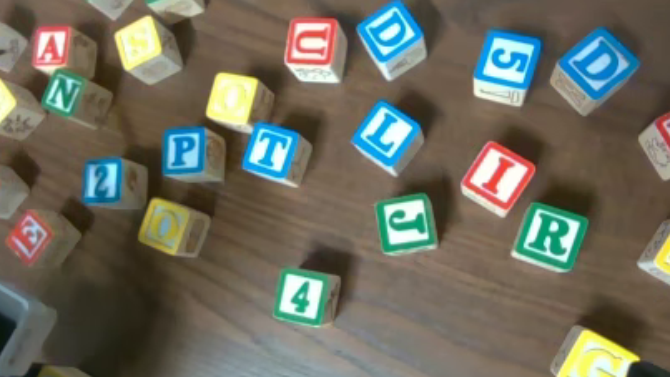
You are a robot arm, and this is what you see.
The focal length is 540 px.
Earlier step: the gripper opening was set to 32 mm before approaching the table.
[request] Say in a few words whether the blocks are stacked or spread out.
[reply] spread out
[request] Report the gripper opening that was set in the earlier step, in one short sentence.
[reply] The gripper opening was set to 32 mm.
[request] Checking: how far is the spot at pixel x=20, y=372 from the spot at pixel x=639, y=27 (centimetres)?
[reply] 39.5 centimeters.
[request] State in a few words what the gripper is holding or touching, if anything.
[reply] nothing clearly visible
[request] What's the distance to the yellow round-letter block at x=236, y=100 from the camera position (centimetres)?
[reply] 34.3 centimeters.
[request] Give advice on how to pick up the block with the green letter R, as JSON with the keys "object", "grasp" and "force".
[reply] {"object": "green letter R block", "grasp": "pinch two opposite side faces", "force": "gentle but firm"}
[request] Work out how far the spot at pixel x=443, y=82 is from the camera's viewpoint. (Unit: centimetres)
[reply] 34.3 centimeters.
[request] what depth is the spot at pixel x=117, y=191 at
(Unit: centimetres)
[reply] 35.3 centimeters.
